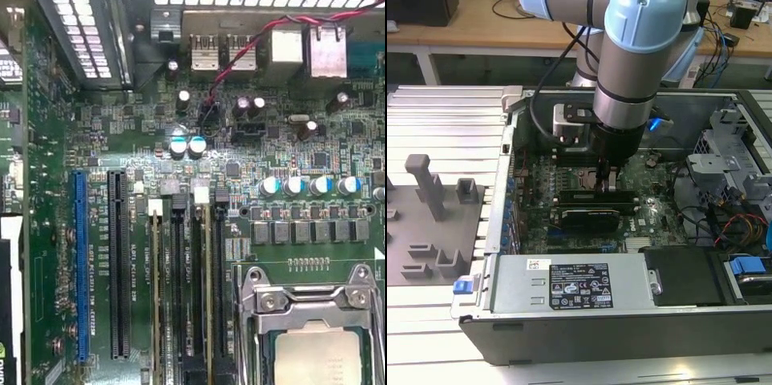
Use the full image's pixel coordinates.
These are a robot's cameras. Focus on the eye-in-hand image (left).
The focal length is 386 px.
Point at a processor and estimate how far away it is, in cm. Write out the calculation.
Position in the image: (319, 369)
Edge pixels: (273, 367), (360, 363)
Span in the image = sqrt((360 - 273)^2 + (367 - 363)^2) = 87 px
Physical span ≈ 4.4 cm
Distance = focal length * physical span / span in the image = 386 * 4.4 / 87 = 19.5 cm
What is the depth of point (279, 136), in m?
0.198
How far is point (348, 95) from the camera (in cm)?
20.1
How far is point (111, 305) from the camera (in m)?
0.184
